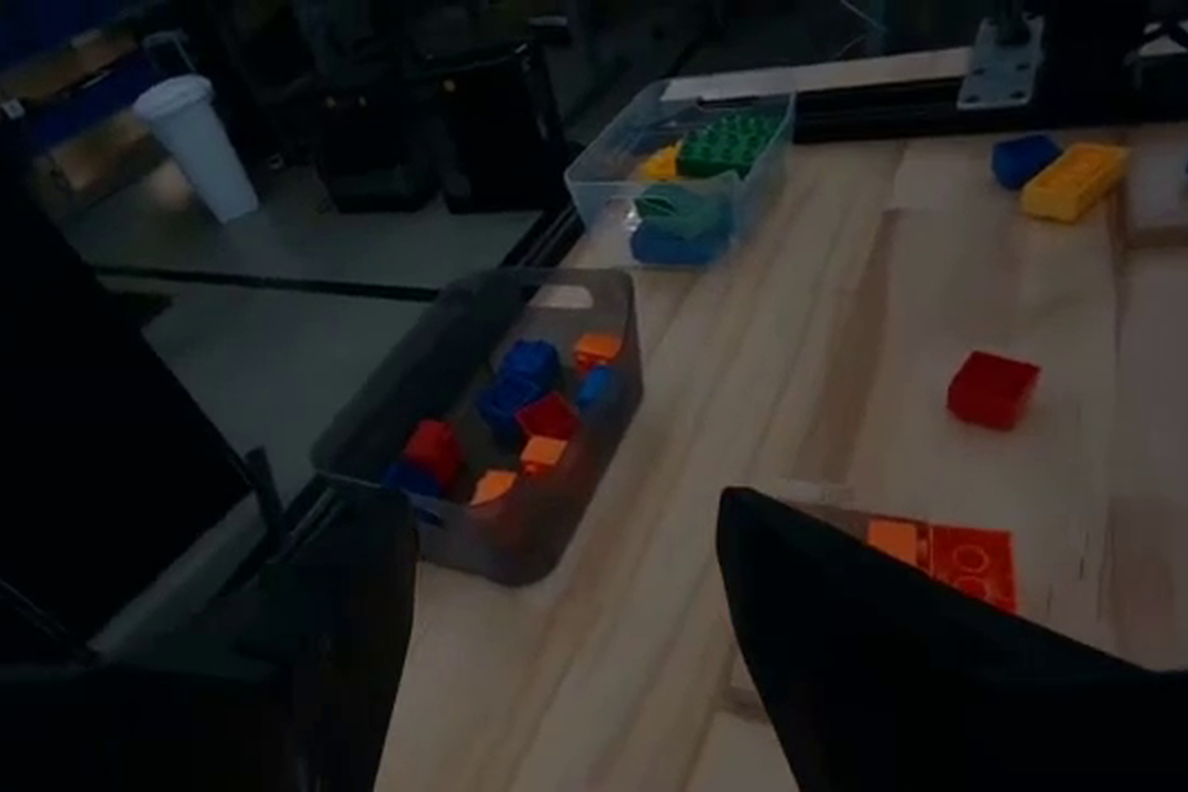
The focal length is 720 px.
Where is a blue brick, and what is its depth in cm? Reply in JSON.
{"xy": [1024, 155], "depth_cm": 50.7}
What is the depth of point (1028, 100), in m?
0.556
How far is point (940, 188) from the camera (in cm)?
54.3
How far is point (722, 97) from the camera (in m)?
0.782
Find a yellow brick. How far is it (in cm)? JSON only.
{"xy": [1083, 174], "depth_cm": 47.2}
